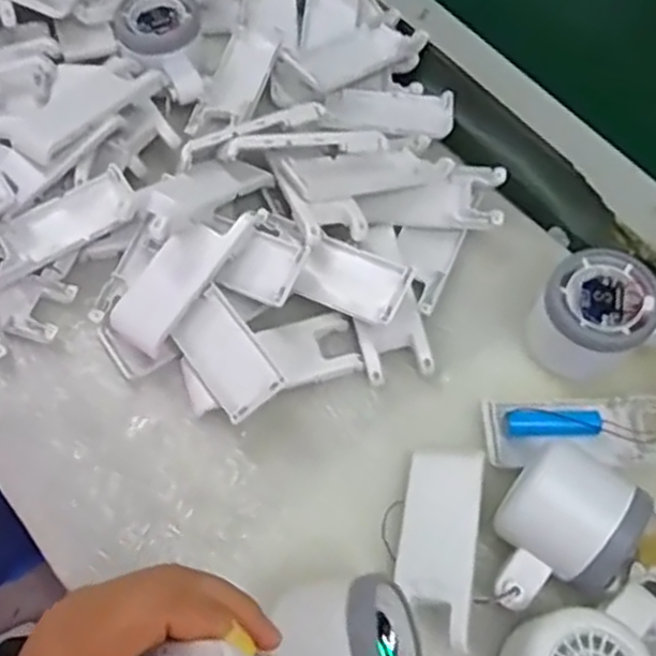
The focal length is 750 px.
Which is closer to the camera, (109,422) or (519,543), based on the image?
(519,543)

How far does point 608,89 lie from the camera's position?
61.86 inches

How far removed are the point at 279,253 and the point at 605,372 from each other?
197 mm

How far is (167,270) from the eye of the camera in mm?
431

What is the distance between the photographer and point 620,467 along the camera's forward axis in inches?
16.46

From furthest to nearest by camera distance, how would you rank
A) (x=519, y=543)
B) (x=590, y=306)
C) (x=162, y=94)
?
1. (x=162, y=94)
2. (x=590, y=306)
3. (x=519, y=543)

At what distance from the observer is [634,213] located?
1.745 feet

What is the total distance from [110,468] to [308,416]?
0.118 metres

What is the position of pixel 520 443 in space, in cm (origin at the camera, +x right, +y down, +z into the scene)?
(10.4, 6.4, 42.4)

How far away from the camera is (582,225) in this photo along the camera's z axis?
1.666 feet

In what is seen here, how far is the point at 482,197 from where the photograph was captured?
498mm

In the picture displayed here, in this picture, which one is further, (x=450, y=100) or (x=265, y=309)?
(x=450, y=100)

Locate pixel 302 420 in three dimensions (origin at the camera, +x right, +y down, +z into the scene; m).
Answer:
(-0.016, 0.055, 0.438)

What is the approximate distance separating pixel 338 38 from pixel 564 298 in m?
0.265

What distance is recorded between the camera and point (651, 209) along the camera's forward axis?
52.8 centimetres

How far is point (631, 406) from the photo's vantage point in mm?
433

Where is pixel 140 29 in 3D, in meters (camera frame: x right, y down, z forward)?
(-0.127, -0.201, 0.501)

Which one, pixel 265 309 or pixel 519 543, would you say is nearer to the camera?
pixel 519 543

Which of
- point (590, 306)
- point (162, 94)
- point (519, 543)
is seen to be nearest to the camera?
point (519, 543)

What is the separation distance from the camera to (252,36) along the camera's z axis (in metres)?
0.547

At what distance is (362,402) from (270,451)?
0.062 meters

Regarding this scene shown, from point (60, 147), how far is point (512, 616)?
14.41 inches

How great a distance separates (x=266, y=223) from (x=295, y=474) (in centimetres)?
15.1
